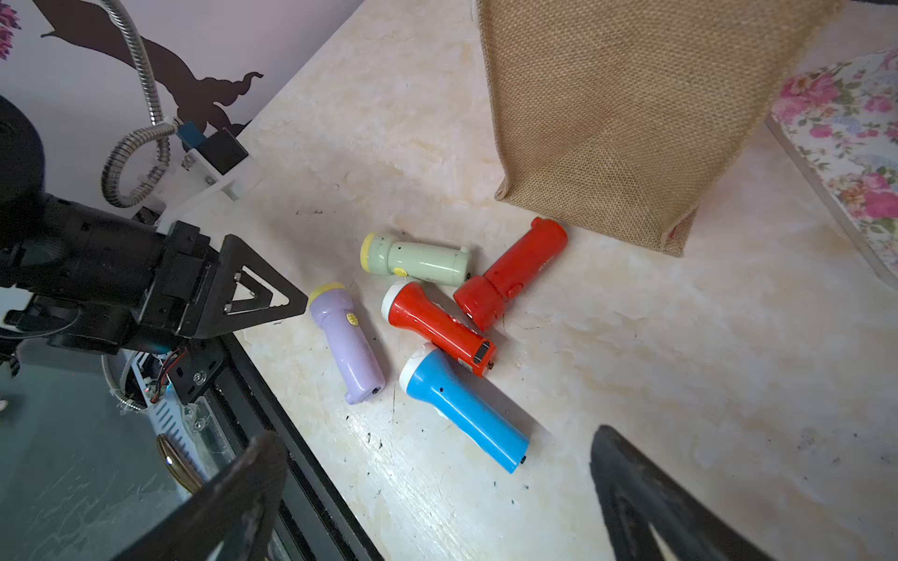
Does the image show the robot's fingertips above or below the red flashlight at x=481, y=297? Below
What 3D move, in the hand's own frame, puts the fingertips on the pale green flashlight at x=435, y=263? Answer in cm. 0.5 centimeters left / 5.2 centimeters down / 23.2 centimeters forward
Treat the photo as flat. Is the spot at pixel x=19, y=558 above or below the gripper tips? Below
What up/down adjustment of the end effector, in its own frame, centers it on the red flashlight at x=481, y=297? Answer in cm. 6.4 centimeters down
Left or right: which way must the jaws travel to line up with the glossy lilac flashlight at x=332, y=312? Left
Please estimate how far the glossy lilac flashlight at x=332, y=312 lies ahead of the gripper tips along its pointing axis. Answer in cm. 21.7 centimeters
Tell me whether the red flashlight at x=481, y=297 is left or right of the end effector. Right
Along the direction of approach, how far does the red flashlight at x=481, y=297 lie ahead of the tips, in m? 0.190 meters
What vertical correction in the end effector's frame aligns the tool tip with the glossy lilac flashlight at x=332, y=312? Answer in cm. 9.9 centimeters down
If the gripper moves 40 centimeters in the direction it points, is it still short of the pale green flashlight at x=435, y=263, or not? No
